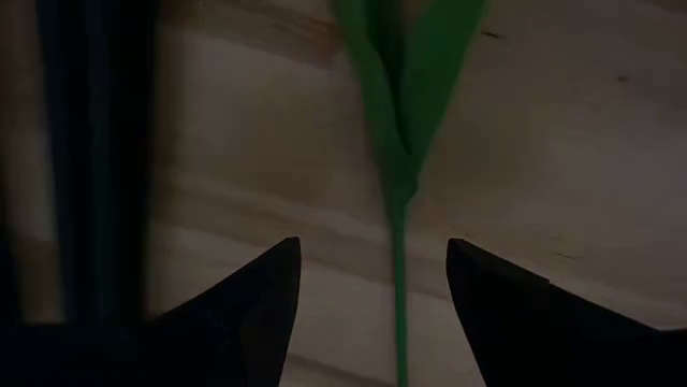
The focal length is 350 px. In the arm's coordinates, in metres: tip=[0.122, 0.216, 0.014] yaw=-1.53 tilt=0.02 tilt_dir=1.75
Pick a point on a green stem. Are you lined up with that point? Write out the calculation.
Green stem: pixel (398, 269)
Spot straight below the gripper: (374, 226)
Gap right in the image ≈ 0.009 m
Gap up in the image ≈ -0.017 m
Image right, in the arm's axes = (cos(yaw), sin(yaw)) = (cos(-1.53), sin(-1.53)) = (0.041, -0.999)
Image up, in the arm's axes = (-sin(yaw), cos(yaw)) = (0.999, 0.041)
Move = gap right * image right + gap up * image up = 0.009 * (0.041, -0.999) + (-0.017) * (0.999, 0.041) = (-0.017, -0.010) m
Goal = tip + move = (0.122, 0.216) + (-0.017, -0.010) = (0.105, 0.206) m
Length of the move = sqrt((-0.017)^2 + (-0.010)^2) = 0.01972 m
Lined up (within 0.02 m)? 0.01972 < 0.02, so yes
